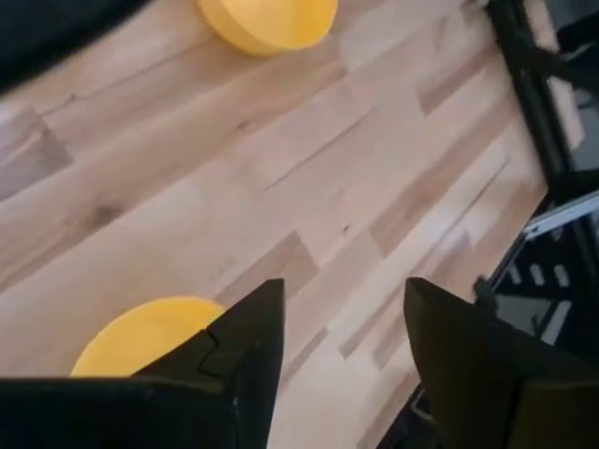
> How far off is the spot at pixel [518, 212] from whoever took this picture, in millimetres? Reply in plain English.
Along the camera's viewing axis, the spot at pixel [518, 212] is 577 millimetres out.
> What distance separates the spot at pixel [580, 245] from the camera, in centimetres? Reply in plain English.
The spot at pixel [580, 245] has a depth from the camera of 65.9 centimetres.
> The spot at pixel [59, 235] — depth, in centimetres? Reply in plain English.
From where the picture was taken, the spot at pixel [59, 235] is about 25.3 centimetres away.
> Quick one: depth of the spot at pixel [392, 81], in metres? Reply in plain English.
From where the picture was taken, the spot at pixel [392, 81] is about 0.433 metres away.
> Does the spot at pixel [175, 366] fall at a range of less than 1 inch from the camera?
No.
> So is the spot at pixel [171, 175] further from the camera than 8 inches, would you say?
Yes.
